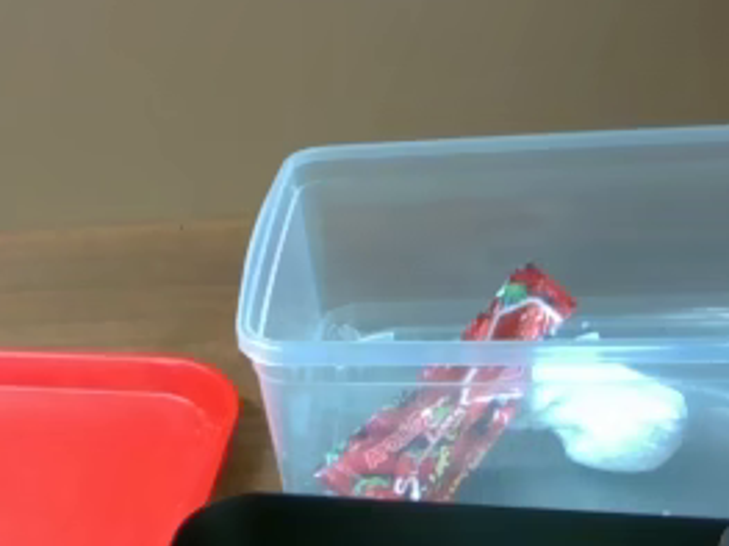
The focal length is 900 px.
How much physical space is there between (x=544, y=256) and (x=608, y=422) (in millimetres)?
172

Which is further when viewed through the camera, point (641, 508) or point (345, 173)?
point (345, 173)

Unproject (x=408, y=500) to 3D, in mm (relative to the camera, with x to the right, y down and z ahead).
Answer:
(14, 76, 310)

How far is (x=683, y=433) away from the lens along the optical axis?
0.29 metres

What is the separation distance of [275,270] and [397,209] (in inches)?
4.35

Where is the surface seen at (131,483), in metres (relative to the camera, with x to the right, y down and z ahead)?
(-0.100, 0.090, 0.381)

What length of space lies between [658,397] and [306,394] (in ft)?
0.35

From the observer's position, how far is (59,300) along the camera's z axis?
531mm

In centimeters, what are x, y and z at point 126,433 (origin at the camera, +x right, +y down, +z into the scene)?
(-11.1, 7.4, 41.2)

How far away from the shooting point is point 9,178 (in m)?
0.61

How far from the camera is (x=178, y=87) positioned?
0.59 metres

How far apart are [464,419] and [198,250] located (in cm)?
32.7

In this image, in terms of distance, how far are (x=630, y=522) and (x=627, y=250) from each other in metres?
0.18

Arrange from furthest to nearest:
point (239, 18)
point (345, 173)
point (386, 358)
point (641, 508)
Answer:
point (239, 18), point (345, 173), point (641, 508), point (386, 358)

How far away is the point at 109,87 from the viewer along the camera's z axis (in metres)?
0.58

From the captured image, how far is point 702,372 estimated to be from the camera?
277 millimetres

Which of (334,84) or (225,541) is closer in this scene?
(225,541)

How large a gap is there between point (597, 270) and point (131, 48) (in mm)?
325

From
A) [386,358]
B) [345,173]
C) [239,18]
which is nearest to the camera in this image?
[386,358]

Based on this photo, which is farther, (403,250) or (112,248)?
(112,248)

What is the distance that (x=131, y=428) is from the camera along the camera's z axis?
0.42 meters

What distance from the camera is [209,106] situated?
1.946ft

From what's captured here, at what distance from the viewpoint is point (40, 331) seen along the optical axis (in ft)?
1.65
